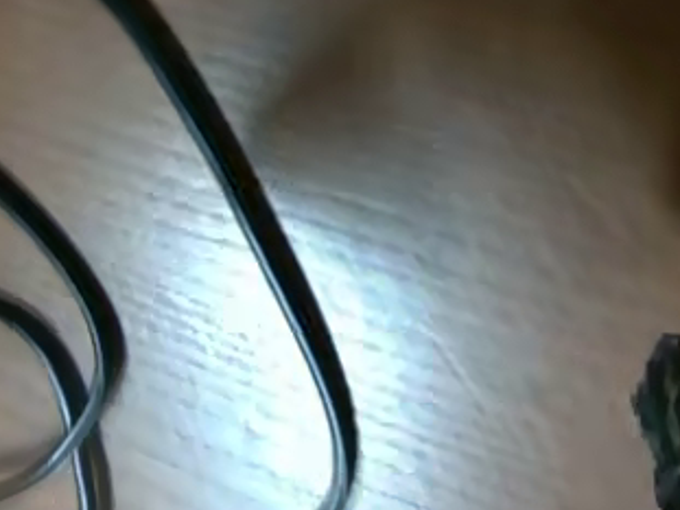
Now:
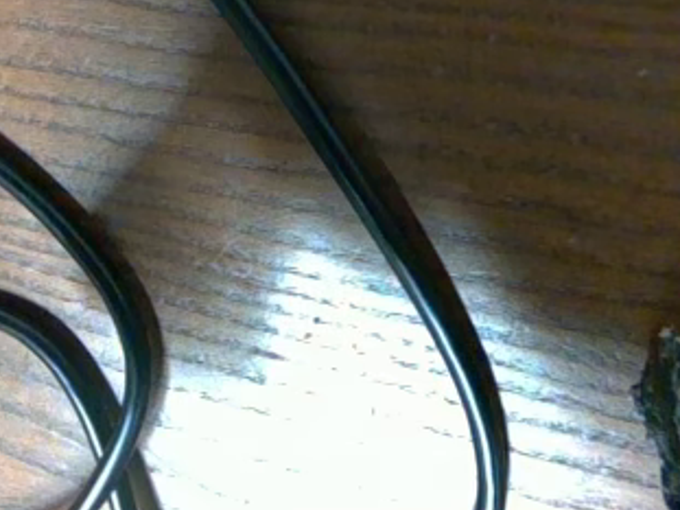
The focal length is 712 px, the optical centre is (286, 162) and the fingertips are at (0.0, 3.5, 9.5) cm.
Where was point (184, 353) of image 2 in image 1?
[139, 356]
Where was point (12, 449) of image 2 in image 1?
[4, 408]
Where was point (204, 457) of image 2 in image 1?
[145, 430]
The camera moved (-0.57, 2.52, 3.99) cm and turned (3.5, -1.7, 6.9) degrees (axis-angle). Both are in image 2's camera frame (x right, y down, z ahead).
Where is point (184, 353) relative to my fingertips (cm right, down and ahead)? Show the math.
Same point in image 1: (139, 356)
Lens distortion: small
Corrected for the turn = (139, 356) rotated by (-3.5, 1.7, -6.9) degrees = (186, 418)
Shift in y = 418 - 353 = 65 px
Pixels from centre = 418 - 162 = 256 px
Depth = (focal length * move down - pixels from centre * move ahead) / shift = (712 * 2.52 - 256 * 3.99) / 65 = (1794.24 - 1021.44) / 65 = 772.8 / 65 = 11.9 cm
Right of the camera = (x - centre x) * depth / focal length = (184 - 286) * 11.9 / 712 = -1.7 cm
Down from the camera = (y - centre y) * depth / focal length = (353 - 162) * 11.9 / 712 = 3.2 cm
From the fingertips = (right, down, depth) - fingertips = (-1.7, 3.2, 11.9) - (0.0, 3.5, 9.5) = (-1.7, -0.3, 2.4) cm
If I closed now, would that point be between the fingertips? no
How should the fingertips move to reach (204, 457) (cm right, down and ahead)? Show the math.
Same point in image 1: (145, 430)
Lens distortion: small
Corrected for the turn = (145, 430) rotated by (-3.5, 1.7, -6.9) degrees = (200, 494)
Shift in y = 494 - 457 = 37 px
Pixels from centre = 494 - 162 = 332 px
Depth = (focal length * move down - pixels from centre * move ahead) / shift = (712 * 2.52 - 332 * 3.99) / 37 = (1794.24 - 1324.68) / 37 = 469.56 / 37 = 12.7 cm
Right of the camera = (x - centre x) * depth / focal length = (204 - 286) * 12.7 / 712 = -1.5 cm
Down from the camera = (y - centre y) * depth / focal length = (457 - 162) * 12.7 / 712 = 5.3 cm
From the fingertips = (right, down, depth) - fingertips = (-1.5, 5.3, 12.7) - (0.0, 3.5, 9.5) = (-1.5, 1.8, 3.2) cm
If I closed now, would that point be between the fingertips? no
